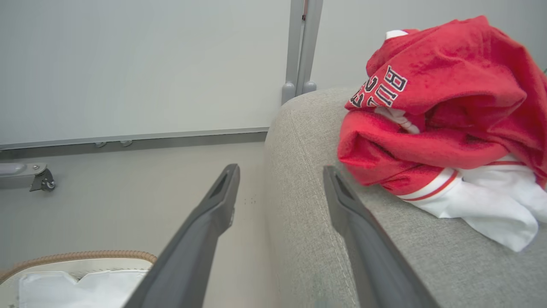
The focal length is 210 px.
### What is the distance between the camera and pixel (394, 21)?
55.4 cm

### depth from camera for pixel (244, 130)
72.3 cm

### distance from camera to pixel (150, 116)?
63.5 cm

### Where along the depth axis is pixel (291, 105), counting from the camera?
36.8 cm

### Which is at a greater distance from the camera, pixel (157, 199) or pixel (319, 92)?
pixel (157, 199)

